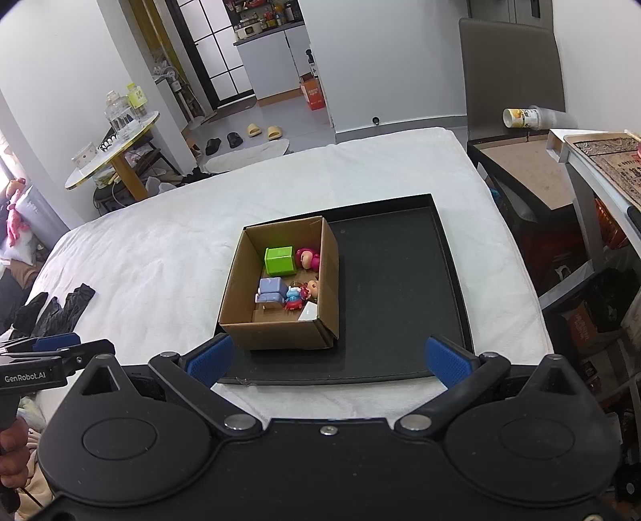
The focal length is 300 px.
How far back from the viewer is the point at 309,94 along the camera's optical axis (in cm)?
217.4

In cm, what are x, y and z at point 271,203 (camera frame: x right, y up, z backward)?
(-14.8, 16.6, -75.3)

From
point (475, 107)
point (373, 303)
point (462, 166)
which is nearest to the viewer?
point (373, 303)

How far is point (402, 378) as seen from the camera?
1.294 ft

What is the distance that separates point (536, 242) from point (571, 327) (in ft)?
0.961

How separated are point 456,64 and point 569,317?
59.90 inches

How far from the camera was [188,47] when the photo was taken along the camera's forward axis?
249.2 centimetres

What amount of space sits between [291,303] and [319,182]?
387mm

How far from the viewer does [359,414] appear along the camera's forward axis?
389 mm

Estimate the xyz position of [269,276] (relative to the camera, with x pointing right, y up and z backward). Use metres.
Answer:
(-0.112, -0.017, -0.561)

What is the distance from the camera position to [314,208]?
699 millimetres

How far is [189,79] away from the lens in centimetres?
276.4

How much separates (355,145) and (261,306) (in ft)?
1.853

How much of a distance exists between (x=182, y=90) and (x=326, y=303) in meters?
3.503

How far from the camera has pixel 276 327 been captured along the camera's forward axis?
40.6cm

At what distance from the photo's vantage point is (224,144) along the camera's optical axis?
2.272 meters

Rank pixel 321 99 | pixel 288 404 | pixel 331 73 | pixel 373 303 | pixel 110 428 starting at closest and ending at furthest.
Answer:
pixel 110 428, pixel 288 404, pixel 373 303, pixel 331 73, pixel 321 99

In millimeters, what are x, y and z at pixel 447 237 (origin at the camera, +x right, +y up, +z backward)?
(226, 56, -535)

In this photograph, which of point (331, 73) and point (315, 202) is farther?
point (331, 73)

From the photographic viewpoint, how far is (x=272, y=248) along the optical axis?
0.557 meters

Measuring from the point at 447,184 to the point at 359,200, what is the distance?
0.211 m

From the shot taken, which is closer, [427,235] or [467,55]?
[427,235]

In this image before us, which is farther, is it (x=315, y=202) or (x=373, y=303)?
(x=315, y=202)
